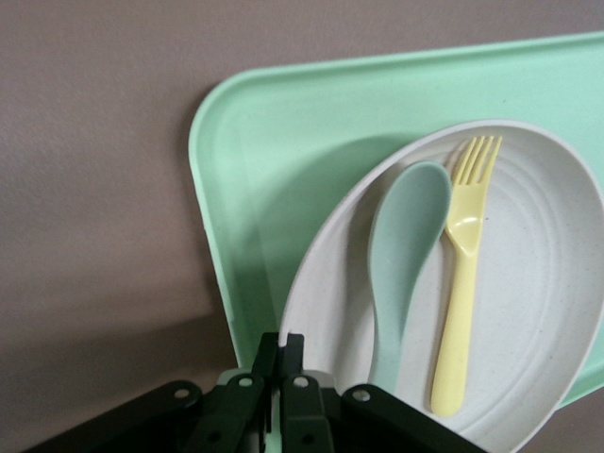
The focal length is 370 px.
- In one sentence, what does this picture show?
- It shows a robot gripper near a plate holding a spoon and a fork, set on a light green tray.
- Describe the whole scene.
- A pale green tray with rounded corners lies on a brownish surface, and a whitish plate rests on it. A green spoon and a yellow fork lie side by side on the plate. Black gripper jaws reach in from the bottom edge of the view.
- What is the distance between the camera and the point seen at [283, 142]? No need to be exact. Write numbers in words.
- seventeen centimetres
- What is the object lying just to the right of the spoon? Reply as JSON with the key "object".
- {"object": "yellow fork"}
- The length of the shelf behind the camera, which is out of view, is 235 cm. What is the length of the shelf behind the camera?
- The shelf behind the camera is 235 cm long.
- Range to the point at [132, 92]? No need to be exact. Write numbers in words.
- fifteen centimetres
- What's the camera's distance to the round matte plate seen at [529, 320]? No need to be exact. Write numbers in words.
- twenty-two centimetres
